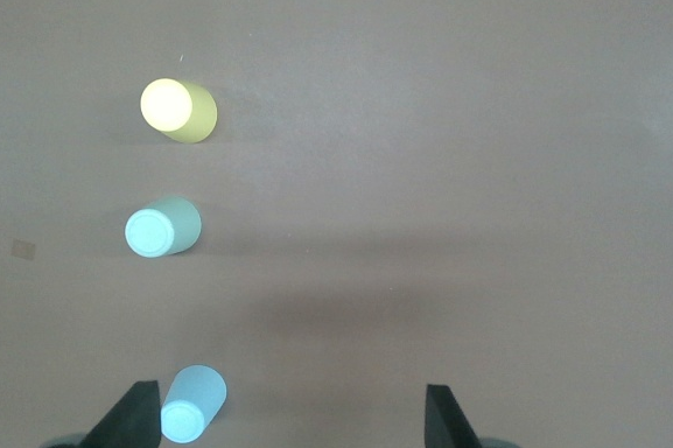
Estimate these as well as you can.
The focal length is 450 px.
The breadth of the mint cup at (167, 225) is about 65 millimeters.
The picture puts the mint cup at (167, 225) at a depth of 505 millimeters.
